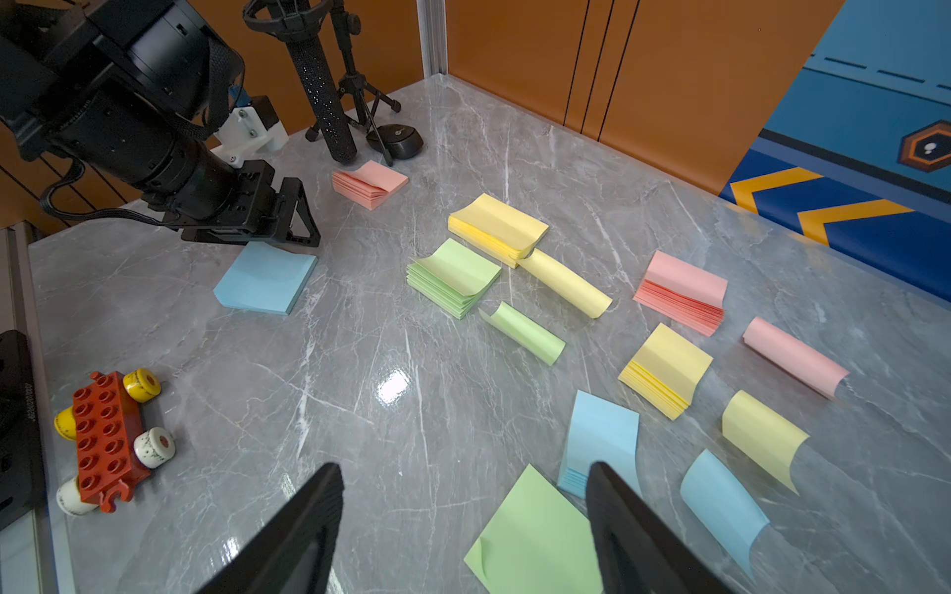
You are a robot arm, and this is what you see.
[request] With image x growing to the right, if the target is the yellow page seen at x=563, y=282 and the gripper is at the pink page seen at x=792, y=355, is the error (target x minus gripper x) positive or negative?
[reply] Negative
[request] Facing the camera, which way do I nudge the pink page seen at x=792, y=355 so it gets nearer the yellow page seen at x=563, y=282, my right or left?
[reply] Right
[request] If pixel rows were numbered from the bottom of the photo upward, which of the flat green page seen at x=535, y=534 or the pink page seen at x=792, y=355 would sit on a higher-numbered row?
[reply] The pink page
[request] Which fits the blank to make this true, farther from or closer to: 'the yellow page seen at x=563, y=282 is ___ the camera than the flat green page seen at x=535, y=534'?
[reply] Farther from
